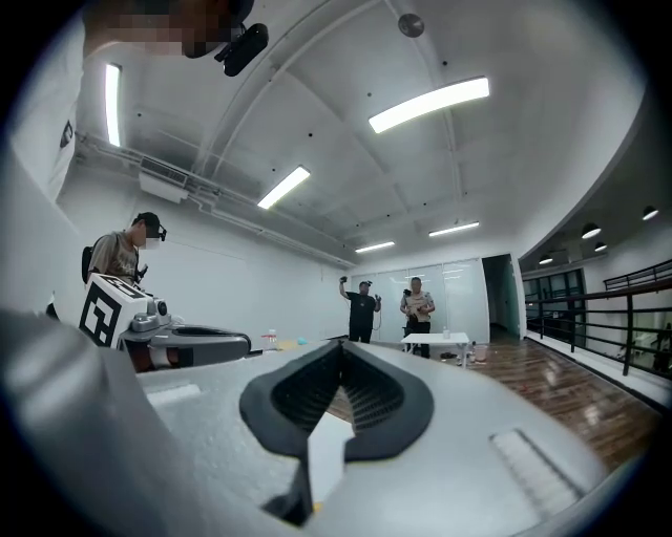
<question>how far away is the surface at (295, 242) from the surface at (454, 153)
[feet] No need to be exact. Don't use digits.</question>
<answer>Twelve feet.</answer>
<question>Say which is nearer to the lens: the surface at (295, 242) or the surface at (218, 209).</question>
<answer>The surface at (218, 209).</answer>
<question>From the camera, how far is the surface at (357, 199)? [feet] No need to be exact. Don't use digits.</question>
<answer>Twelve feet.</answer>
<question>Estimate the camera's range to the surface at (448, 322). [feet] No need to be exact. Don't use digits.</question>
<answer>Twelve feet.</answer>
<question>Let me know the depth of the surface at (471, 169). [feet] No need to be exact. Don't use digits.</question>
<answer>Eight feet.</answer>
